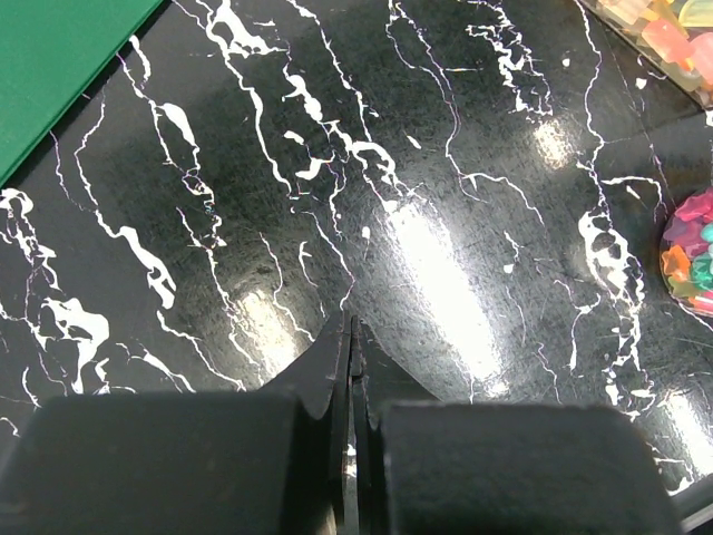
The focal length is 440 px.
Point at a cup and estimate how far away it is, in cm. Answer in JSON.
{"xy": [691, 251], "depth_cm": 25.2}
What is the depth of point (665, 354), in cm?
28.1
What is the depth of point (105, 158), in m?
0.241
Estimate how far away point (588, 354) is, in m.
0.277
